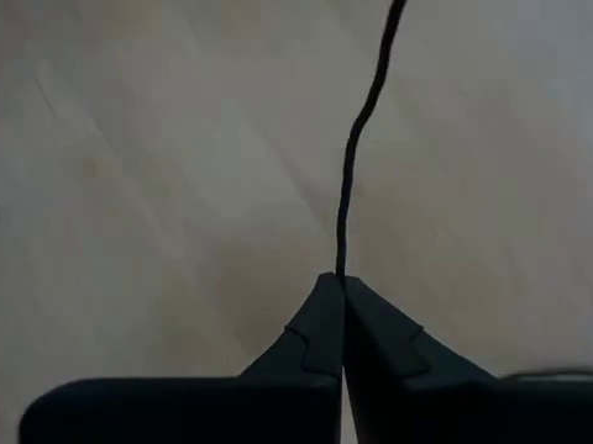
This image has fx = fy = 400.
From the camera, the point at (310,228) is more distant than the point at (376,301) by 4.1 centimeters.
The point at (492,68) sits 12.9 centimeters from the camera.
The straight-line distance between the point at (310,228) and the point at (492,68) is 7.9 centimeters.
Measured point to point, the point at (376,301) and the point at (466,178) are 6.3 centimeters apart.
Looking through the camera, the point at (229,357) is about 12.8 centimeters away.
